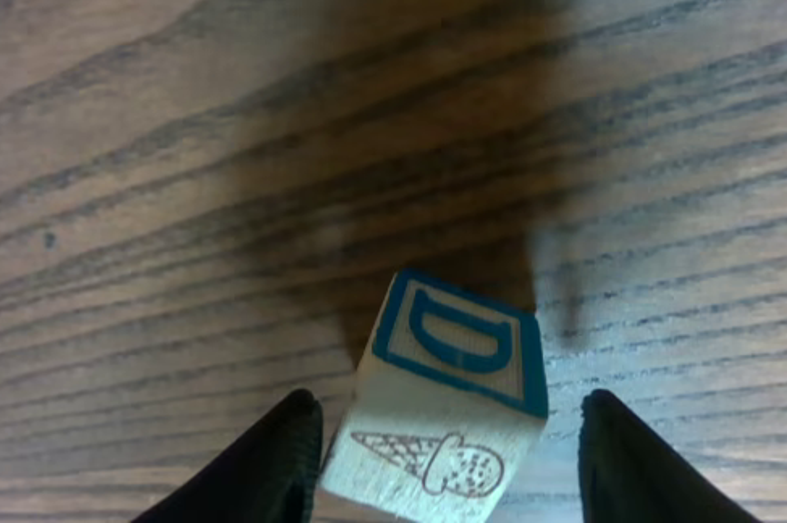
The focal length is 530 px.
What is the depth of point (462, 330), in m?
0.09
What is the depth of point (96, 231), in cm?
10.7
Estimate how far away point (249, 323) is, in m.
0.11
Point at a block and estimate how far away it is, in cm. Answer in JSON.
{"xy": [438, 431], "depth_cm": 7.9}
